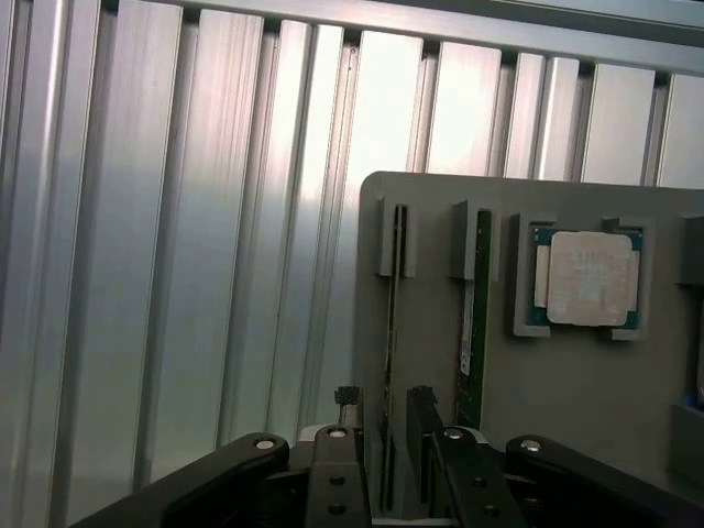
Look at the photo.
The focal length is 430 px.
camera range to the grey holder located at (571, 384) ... 213 millimetres.
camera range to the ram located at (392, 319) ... 203 millimetres.
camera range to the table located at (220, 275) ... 216 millimetres.
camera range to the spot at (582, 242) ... 198 millimetres.
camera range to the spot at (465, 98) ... 218 millimetres.
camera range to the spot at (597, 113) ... 219 millimetres.
